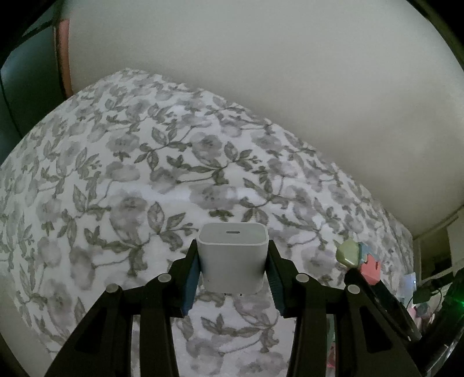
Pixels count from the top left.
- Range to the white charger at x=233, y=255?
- Approximately 9.8 cm
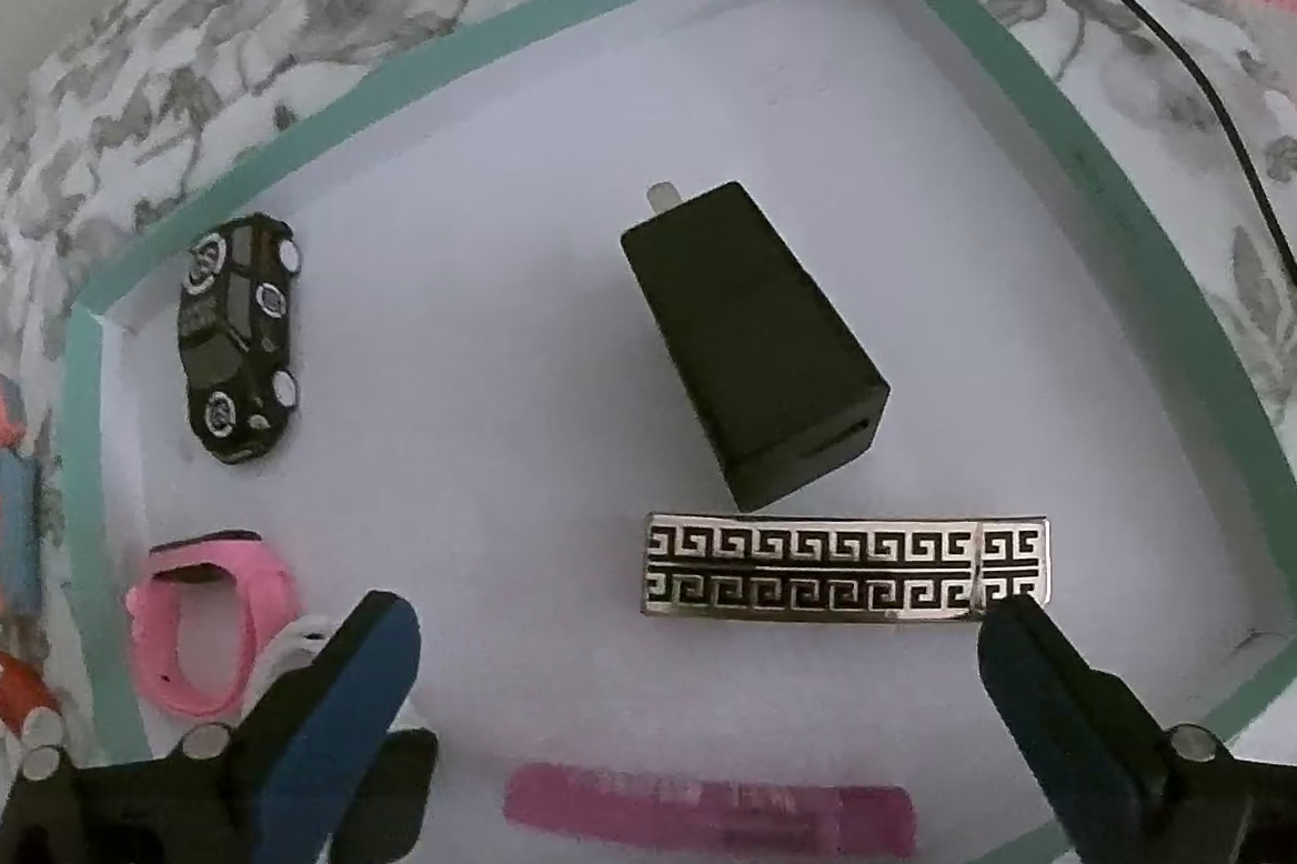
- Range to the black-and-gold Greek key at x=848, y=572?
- Approximately 12.4 cm
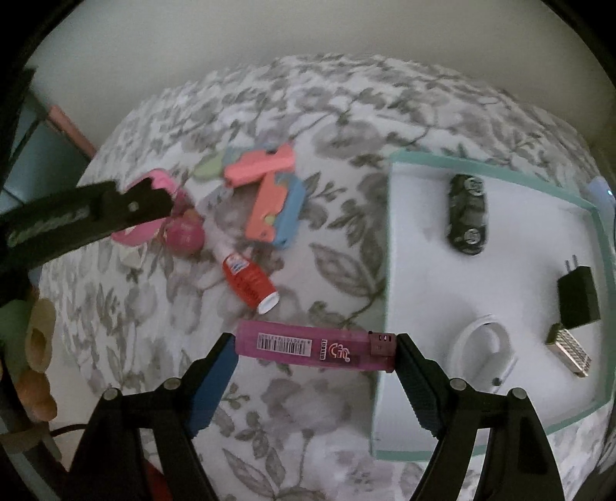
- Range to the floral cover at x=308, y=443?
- Approximately 14.5 cm
